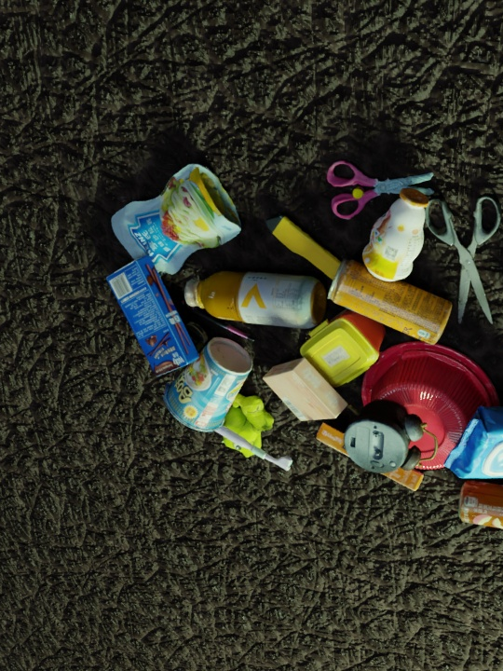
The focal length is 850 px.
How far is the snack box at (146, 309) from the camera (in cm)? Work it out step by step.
Opposite edges: (126, 264), (178, 368)
True size ≈ 16.0 cm
Size in the image = sqrt((178 - 126)^2 + (368 - 264)^2) = 116 px
Distance = focal length * true size / size in the image = 850 * 16.0 / 116 = 117.2 cm
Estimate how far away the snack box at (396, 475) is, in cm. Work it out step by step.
Opposite edges: (318, 430), (421, 484)
True size ≈ 16.0 cm
Size in the image = sqrt((421 - 318)^2 + (484 - 430)^2) = 116 px
Distance = focal length * true size / size in the image = 850 * 16.0 / 116 = 117.2 cm
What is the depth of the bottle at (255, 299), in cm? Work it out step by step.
Opposite edges: (184, 291), (326, 305)
True size ≈ 18.7 cm
Size in the image = sqrt((326 - 184)^2 + (305 - 291)^2) = 143 px
Distance = focal length * true size / size in the image = 850 * 18.7 / 143 = 111.2 cm
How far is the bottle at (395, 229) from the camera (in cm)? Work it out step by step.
Opposite edges: (419, 190), (378, 279)
True size ≈ 11.4 cm
Size in the image = sqrt((419 - 378)^2 + (279 - 190)^2) = 98 px
Distance = focal length * true size / size in the image = 850 * 11.4 / 98 = 98.9 cm
